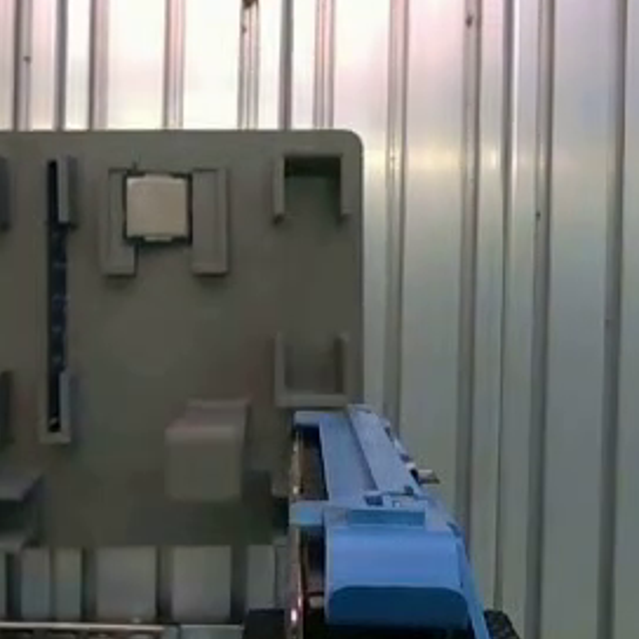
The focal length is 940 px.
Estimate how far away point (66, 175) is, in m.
0.465
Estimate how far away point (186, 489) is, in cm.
35.0
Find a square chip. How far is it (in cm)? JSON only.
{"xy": [153, 205], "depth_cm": 47.7}
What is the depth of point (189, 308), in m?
0.485
